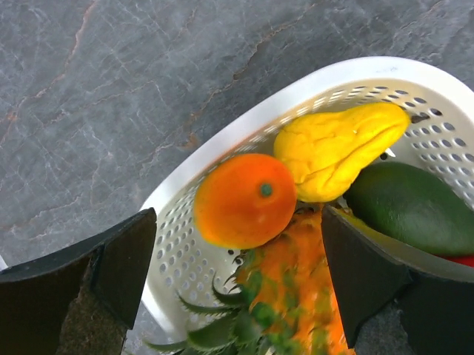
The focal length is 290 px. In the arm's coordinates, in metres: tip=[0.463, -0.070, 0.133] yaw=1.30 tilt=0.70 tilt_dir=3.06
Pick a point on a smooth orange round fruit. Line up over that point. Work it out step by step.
Smooth orange round fruit: at (244, 200)
Where the gripper would land: (239, 211)
Gap right in the picture: about 0.003 m
Gap up in the picture: about 0.006 m
Picture right, in the arm's axes = (cos(yaw), sin(yaw)) = (cos(1.30), sin(1.30)) = (0.267, 0.964)
Picture up, in the arm's axes = (-sin(yaw), cos(yaw)) = (-0.964, 0.267)
Move = gap right * picture right + gap up * picture up = 0.003 * (0.267, 0.964) + 0.006 * (-0.964, 0.267) = (-0.005, 0.004) m
Target = tip + move = (0.463, -0.070) + (-0.005, 0.004) = (0.458, -0.066) m
Distance to move = sqrt((-0.005)^2 + 0.004^2) = 0.006 m
Lined up before moving (within 0.02 m)? 0.006 < 0.02, so yes
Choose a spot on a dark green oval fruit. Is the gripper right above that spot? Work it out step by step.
Dark green oval fruit: at (407, 207)
Where the gripper would land: (239, 211)
Gap right in the picture: about 0.104 m
Gap up in the picture: about -0.009 m
Picture right, in the arm's axes = (cos(yaw), sin(yaw)) = (cos(1.30), sin(1.30)) = (0.267, 0.964)
Picture up, in the arm's axes = (-sin(yaw), cos(yaw)) = (-0.964, 0.267)
Move = gap right * picture right + gap up * picture up = 0.104 * (0.267, 0.964) + (-0.009) * (-0.964, 0.267) = (0.036, 0.098) m
Target = tip + move = (0.463, -0.070) + (0.036, 0.098) = (0.499, 0.028) m
Distance to move = sqrt(0.036^2 + 0.098^2) = 0.104 m
Lined up (within 0.02 m)? 0.104 >= 0.02, so no
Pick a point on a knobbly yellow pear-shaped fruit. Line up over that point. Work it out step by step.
Knobbly yellow pear-shaped fruit: at (333, 148)
Where the gripper would land: (239, 211)
Gap right in the picture: about 0.054 m
Gap up in the picture: about 0.031 m
Picture right, in the arm's axes = (cos(yaw), sin(yaw)) = (cos(1.30), sin(1.30)) = (0.267, 0.964)
Picture up, in the arm's axes = (-sin(yaw), cos(yaw)) = (-0.964, 0.267)
Move = gap right * picture right + gap up * picture up = 0.054 * (0.267, 0.964) + 0.031 * (-0.964, 0.267) = (-0.015, 0.060) m
Target = tip + move = (0.463, -0.070) + (-0.015, 0.060) = (0.448, -0.010) m
Distance to move = sqrt((-0.015)^2 + 0.060^2) = 0.062 m
Lined up before moving (within 0.02 m)? 0.062 >= 0.02, so no
